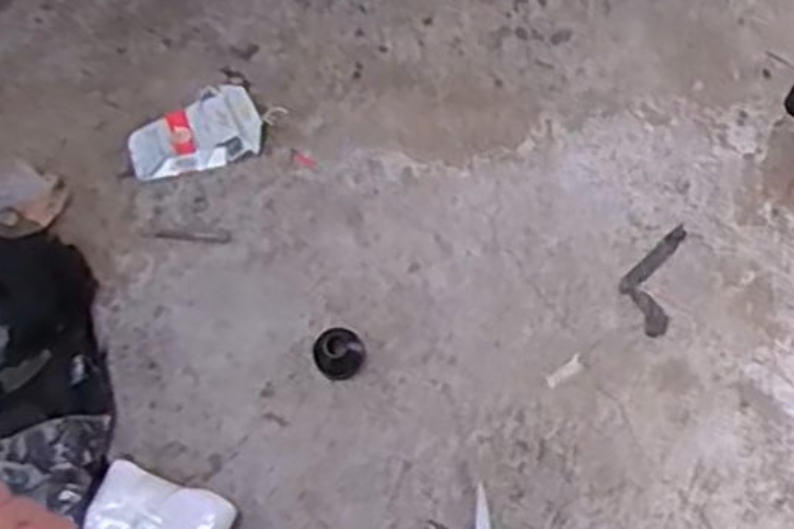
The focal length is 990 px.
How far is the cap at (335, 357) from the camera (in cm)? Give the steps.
Endpoints: (311, 354), (367, 354)
Real span ~ 5.0 cm
Span in pixels = 367 - 311 = 56 px
Distance = focal length * real span / span in pixels = 990 * 5.0 / 56 = 88.4 cm
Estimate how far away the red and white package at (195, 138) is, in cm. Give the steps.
Endpoints: (128, 159), (260, 111)
Real span ~ 13.6 cm
Span in pixels = sqrt((260 - 128)**2 + (159 - 111)**2) = 140 px
Distance = focal length * real span / span in pixels = 990 * 13.6 / 140 = 96.2 cm
